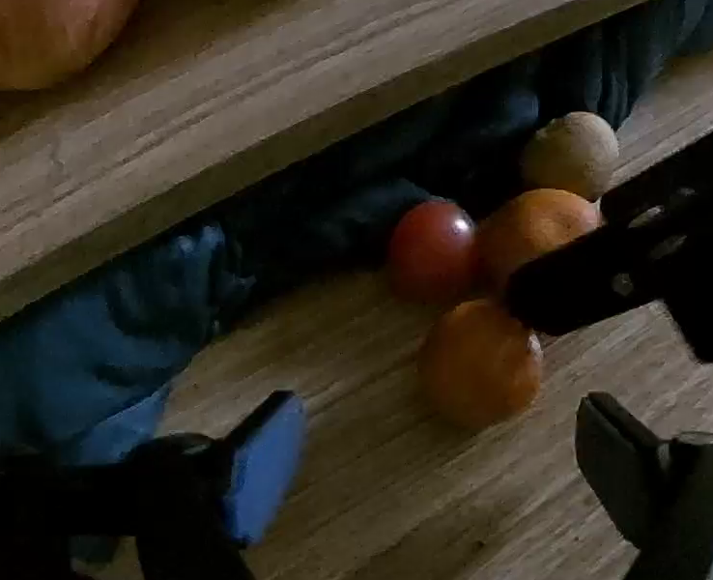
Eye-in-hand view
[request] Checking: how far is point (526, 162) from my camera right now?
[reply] Approx. 0.195 m.
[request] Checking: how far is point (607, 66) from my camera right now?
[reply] Approx. 0.191 m.
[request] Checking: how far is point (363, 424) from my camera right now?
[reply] Approx. 0.178 m.
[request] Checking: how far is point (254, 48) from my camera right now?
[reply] Approx. 0.154 m.
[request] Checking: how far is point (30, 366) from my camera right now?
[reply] Approx. 0.152 m.
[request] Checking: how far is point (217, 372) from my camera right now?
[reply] Approx. 0.190 m.
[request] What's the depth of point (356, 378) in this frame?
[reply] Approx. 0.185 m.
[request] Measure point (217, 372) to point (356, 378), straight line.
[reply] Approx. 0.038 m.
